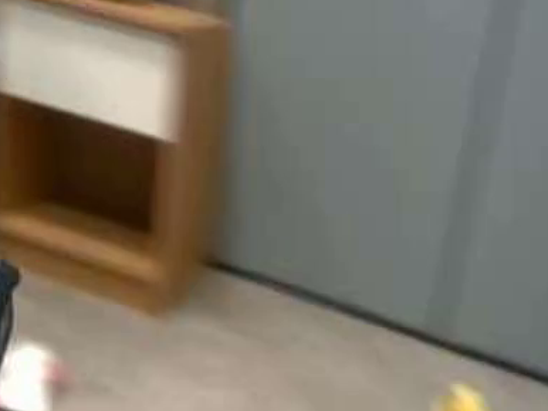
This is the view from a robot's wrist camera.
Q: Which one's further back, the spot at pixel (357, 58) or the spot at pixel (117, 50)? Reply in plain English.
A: The spot at pixel (357, 58) is the farther one.
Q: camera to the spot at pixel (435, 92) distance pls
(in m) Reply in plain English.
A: That's 1.48 m.
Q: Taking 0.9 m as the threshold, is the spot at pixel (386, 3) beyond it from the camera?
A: yes
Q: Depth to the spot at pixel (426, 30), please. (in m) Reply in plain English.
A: Around 1.47 m.
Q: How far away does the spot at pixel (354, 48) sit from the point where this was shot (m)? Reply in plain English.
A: Looks like 1.51 m.
